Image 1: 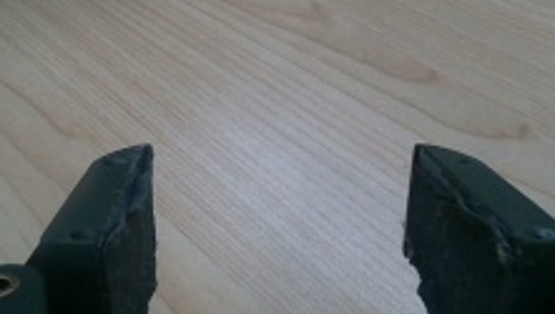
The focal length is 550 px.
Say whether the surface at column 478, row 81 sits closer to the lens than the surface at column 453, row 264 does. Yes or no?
no
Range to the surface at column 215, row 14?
0.209 metres
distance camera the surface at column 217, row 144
0.183 metres
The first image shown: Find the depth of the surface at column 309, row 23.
0.201 metres
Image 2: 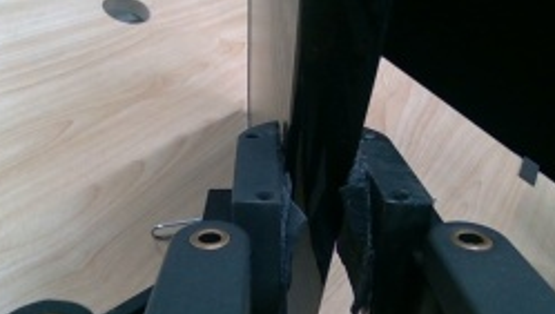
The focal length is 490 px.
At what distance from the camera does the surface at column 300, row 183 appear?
0.089 metres
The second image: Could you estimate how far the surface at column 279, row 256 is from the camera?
0.082 metres
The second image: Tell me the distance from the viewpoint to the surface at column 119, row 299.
0.298 metres
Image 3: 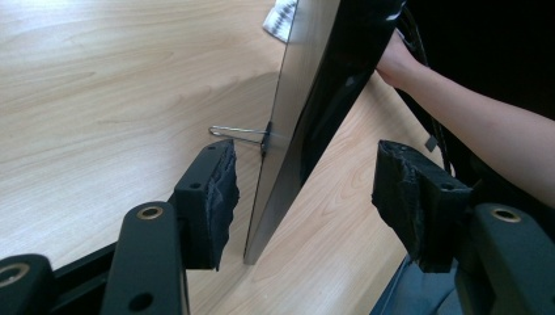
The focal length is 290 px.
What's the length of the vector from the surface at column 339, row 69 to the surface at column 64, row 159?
0.289 metres
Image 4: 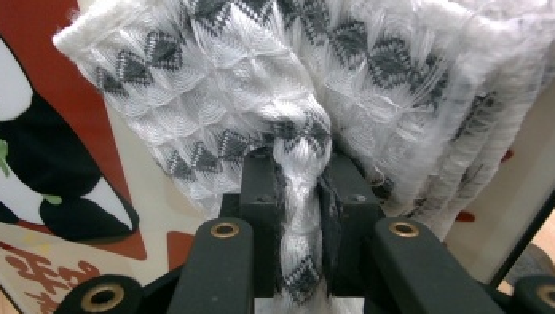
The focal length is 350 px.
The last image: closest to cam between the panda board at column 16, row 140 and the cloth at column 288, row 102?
the cloth
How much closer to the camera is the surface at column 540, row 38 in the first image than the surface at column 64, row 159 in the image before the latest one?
0.076 metres
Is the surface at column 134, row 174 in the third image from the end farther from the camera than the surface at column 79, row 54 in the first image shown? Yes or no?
yes
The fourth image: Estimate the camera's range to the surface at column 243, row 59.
0.081 metres
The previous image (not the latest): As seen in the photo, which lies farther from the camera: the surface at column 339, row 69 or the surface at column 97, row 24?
the surface at column 97, row 24
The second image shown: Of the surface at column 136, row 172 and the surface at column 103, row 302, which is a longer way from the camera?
the surface at column 136, row 172
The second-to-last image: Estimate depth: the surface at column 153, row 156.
0.303 metres
